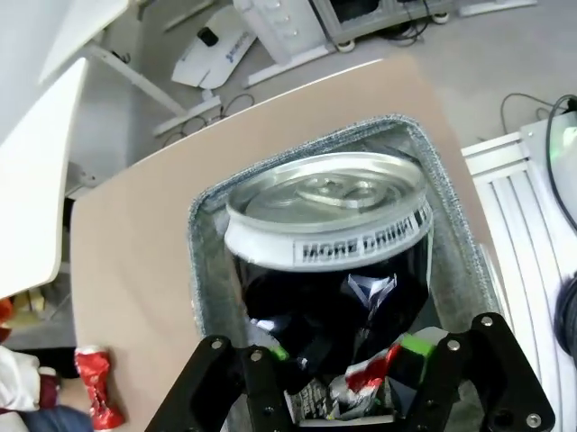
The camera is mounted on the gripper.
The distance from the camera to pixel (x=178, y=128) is 63.7 inches.
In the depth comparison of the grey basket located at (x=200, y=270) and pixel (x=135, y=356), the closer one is the grey basket located at (x=200, y=270).
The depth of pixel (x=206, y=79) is 61.7 inches.
